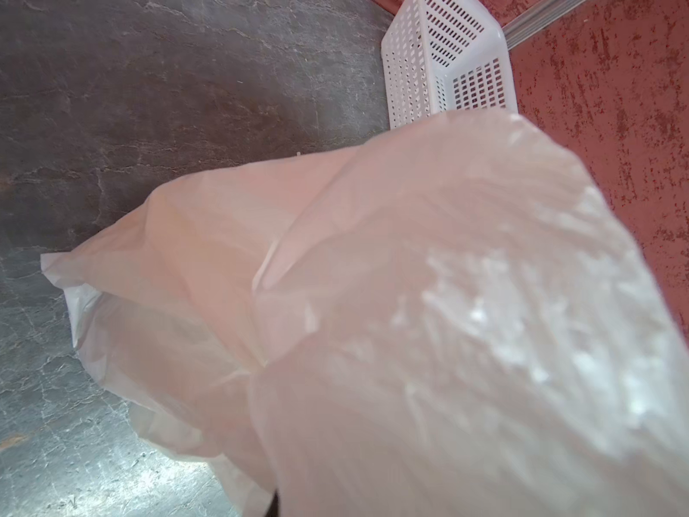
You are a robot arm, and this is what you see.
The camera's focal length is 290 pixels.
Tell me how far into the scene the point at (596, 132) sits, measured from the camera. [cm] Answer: 57.4 cm
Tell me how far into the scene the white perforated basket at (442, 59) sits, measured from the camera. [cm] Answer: 57.0 cm
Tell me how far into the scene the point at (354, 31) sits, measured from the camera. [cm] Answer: 46.0 cm
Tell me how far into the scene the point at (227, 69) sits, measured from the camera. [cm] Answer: 31.3 cm
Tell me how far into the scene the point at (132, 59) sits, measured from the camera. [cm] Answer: 25.1 cm
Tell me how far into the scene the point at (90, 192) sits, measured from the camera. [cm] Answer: 22.1 cm
